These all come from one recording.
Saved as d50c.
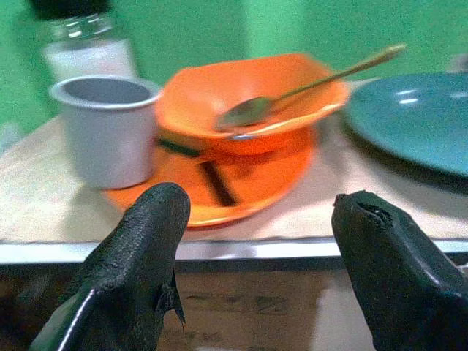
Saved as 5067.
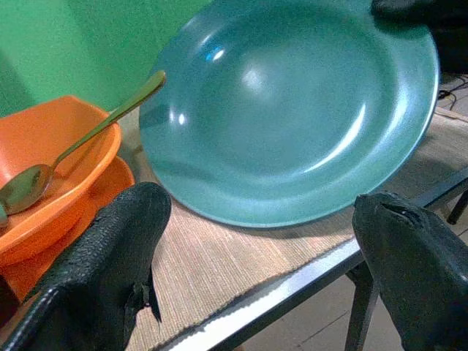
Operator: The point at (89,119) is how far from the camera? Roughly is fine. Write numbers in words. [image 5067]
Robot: two hundred sixty-one millimetres
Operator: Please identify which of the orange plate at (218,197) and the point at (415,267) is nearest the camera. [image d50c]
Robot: the point at (415,267)
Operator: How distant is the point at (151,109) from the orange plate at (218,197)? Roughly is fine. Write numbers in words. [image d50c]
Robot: ninety-one millimetres
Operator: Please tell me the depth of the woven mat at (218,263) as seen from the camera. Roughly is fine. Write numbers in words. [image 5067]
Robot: one hundred ninety millimetres
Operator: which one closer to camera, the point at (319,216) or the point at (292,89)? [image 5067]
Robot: the point at (319,216)
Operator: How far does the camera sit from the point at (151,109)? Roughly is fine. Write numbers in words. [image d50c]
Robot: two hundred thirty-six millimetres
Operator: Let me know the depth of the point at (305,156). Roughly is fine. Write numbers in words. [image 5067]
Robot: two hundred nineteen millimetres
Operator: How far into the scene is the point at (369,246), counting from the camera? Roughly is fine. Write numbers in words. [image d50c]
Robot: seventy-seven millimetres
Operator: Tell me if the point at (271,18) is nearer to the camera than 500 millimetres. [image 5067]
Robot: yes
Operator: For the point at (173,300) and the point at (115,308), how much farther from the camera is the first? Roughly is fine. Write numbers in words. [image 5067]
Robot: one hundred twelve millimetres
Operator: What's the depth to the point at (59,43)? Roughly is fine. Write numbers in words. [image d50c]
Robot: three hundred sixty-four millimetres
